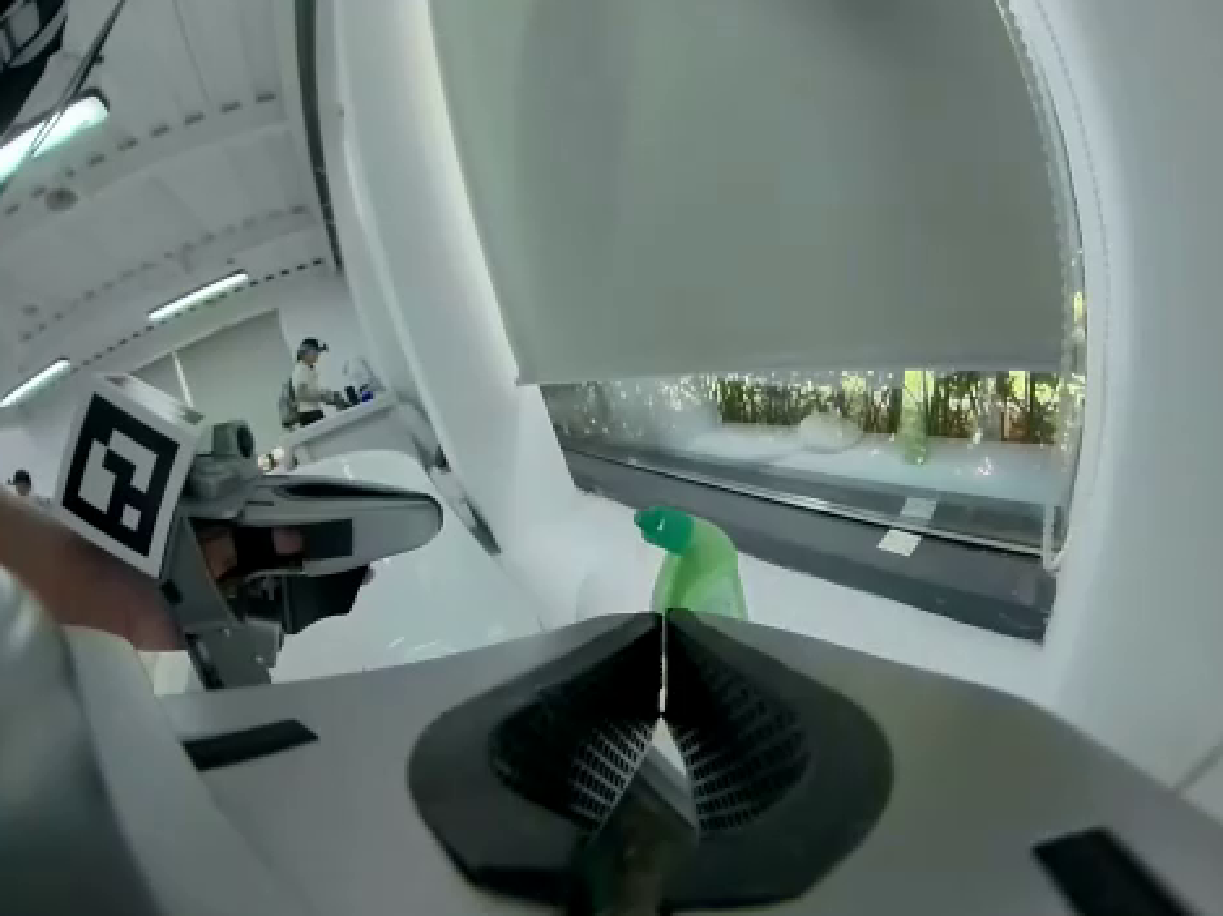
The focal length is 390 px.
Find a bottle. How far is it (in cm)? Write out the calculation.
Pixel: (697, 562)
Edge pixels: (661, 570), (736, 556)
Apparent size = √((736 - 661)² + (570 - 556)²) = 76 px
True size ≈ 6.1 cm
Depth = focal length × true size / apparent size = 390 × 6.1 / 76 = 31.3 cm
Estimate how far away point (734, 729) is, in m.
0.070
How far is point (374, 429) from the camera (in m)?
1.399
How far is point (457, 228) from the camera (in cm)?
68.8
